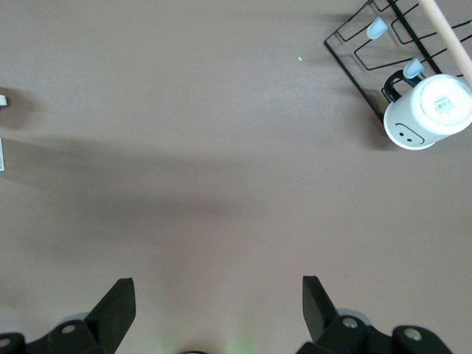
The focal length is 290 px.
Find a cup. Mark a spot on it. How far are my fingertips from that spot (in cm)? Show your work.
Where the fingertips would meet: at (219, 282), depth ≈ 16.4 cm
Cup: at (435, 110), depth ≈ 38.3 cm
Ahead = object depth - fingertip depth = 38.3 - 16.4 = 21.9 cm
Right of the fingertips ≈ 27.9 cm
Down from the fingertips ≈ -15.1 cm
Straight-line distance = √(ahead² + right² + down²) = √(21.9² + 27.9² + (-15.1)²) = 38.5 cm
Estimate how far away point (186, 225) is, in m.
0.607
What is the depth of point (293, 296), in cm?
62.9
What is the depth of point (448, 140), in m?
0.546
